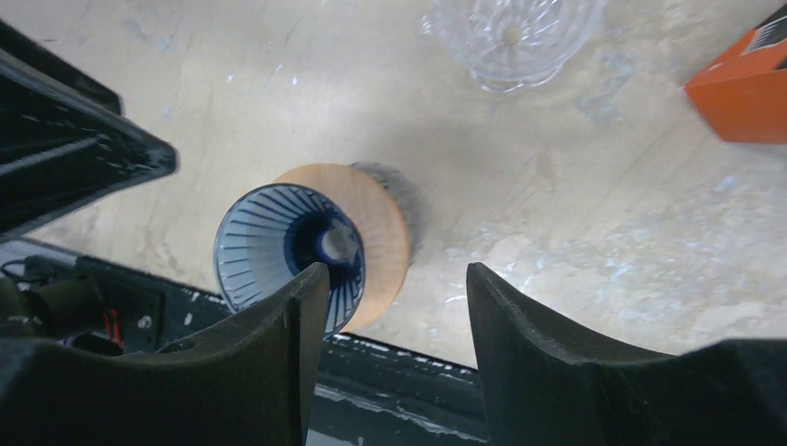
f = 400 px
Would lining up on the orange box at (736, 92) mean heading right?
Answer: yes
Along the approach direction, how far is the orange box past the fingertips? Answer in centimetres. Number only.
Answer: 14.1
